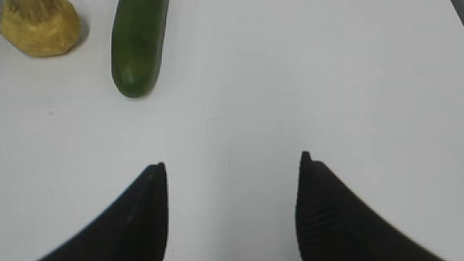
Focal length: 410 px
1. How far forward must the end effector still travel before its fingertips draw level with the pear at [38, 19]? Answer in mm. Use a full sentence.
The axial distance from the jaws to the pear at [38, 19] is 292 mm.
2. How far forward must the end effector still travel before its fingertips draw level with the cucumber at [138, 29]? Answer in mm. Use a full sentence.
The axial distance from the jaws to the cucumber at [138, 29] is 305 mm.
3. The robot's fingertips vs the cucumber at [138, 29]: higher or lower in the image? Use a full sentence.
The robot's fingertips are lower in the image.
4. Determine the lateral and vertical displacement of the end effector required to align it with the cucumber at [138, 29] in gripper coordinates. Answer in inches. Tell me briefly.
Go 3.4 in left and 1.2 in down.
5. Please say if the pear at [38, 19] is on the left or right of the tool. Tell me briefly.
Measured against the claw, the pear at [38, 19] lies left.
